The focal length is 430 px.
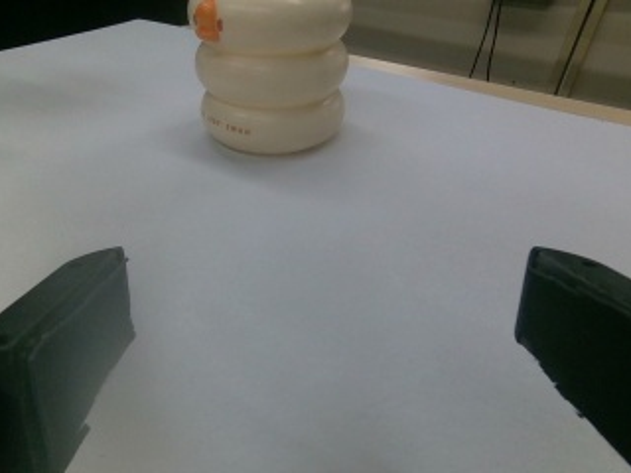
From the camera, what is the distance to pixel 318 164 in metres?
0.281

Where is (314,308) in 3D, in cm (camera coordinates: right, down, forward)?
(-0.1, 3.1, 18.3)

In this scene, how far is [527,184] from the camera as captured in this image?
0.270 m

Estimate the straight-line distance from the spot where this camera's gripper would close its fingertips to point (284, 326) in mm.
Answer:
70

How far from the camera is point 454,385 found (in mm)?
157

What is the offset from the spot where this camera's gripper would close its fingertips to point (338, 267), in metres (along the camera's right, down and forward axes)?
(0.010, 0.008, 0.092)

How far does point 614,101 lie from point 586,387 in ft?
5.111

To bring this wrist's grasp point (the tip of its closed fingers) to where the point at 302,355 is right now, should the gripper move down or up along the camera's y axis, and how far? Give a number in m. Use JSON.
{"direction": "down", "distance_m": 0.039}

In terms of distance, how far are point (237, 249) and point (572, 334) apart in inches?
6.29

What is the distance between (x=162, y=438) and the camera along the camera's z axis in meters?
0.136

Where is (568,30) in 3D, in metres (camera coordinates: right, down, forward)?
(0.718, -0.587, 1.268)

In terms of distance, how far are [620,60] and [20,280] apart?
1.547 meters

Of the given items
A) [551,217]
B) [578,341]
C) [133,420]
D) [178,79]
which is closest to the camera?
[578,341]

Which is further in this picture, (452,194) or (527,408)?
(452,194)

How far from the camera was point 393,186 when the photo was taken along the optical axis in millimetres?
262

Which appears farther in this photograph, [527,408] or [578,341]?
[527,408]

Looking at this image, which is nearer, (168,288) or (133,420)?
(133,420)

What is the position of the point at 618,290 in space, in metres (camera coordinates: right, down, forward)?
(0.047, 0.008, 0.070)

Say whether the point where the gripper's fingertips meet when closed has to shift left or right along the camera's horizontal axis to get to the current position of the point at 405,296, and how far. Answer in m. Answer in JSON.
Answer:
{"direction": "right", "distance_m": 0.039}

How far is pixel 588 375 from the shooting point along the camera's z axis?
0.237 ft

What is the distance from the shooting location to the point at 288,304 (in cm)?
18.5

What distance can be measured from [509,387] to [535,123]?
0.835 ft

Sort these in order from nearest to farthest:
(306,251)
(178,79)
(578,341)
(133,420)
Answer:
1. (578,341)
2. (133,420)
3. (306,251)
4. (178,79)

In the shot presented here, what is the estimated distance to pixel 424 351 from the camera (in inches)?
6.62

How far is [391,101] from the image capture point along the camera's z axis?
370 mm

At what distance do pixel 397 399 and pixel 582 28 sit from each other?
146.5 centimetres

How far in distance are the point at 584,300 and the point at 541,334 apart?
0.013 meters
